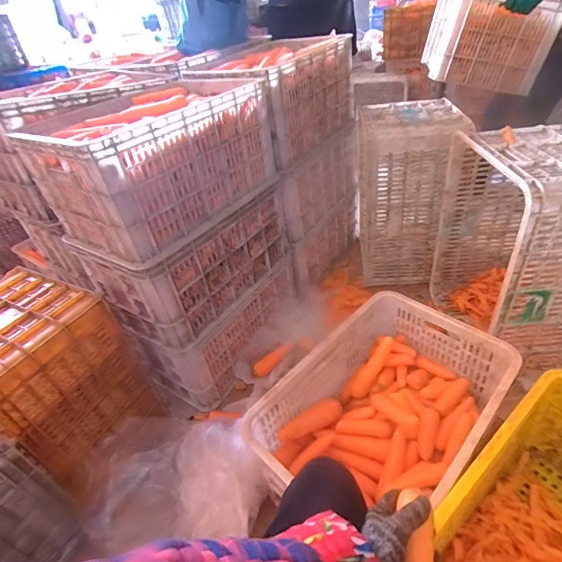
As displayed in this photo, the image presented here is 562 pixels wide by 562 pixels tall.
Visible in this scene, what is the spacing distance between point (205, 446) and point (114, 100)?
0.883 metres

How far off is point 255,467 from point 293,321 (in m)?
0.595

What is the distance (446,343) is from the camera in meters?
0.897

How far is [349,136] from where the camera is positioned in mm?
1436

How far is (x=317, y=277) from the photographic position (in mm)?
1441

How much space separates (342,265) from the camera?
155.0 cm

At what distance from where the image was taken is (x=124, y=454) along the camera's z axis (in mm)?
860

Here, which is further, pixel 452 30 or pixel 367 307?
pixel 452 30

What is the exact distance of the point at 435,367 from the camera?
0.937m

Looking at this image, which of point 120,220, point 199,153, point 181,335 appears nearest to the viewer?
point 120,220

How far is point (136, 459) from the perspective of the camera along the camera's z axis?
856 millimetres

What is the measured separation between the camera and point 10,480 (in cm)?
68.2

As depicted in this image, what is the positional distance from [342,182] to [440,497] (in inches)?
43.79

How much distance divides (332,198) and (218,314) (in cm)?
67.1

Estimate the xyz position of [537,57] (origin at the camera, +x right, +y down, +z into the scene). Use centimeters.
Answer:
(86.8, -75.9, 115.5)

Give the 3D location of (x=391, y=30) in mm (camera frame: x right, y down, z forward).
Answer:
(751, -1700, 2347)

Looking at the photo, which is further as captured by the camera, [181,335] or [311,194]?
[311,194]

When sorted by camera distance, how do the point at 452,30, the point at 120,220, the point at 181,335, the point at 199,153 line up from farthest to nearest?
the point at 452,30
the point at 181,335
the point at 199,153
the point at 120,220

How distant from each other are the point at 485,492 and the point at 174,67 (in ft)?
4.538

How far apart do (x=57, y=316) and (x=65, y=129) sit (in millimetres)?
403

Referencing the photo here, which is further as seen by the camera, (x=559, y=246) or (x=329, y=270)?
(x=329, y=270)

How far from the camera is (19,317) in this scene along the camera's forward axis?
751mm

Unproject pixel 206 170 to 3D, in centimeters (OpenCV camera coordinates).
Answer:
(-17.4, -26.2, 85.3)
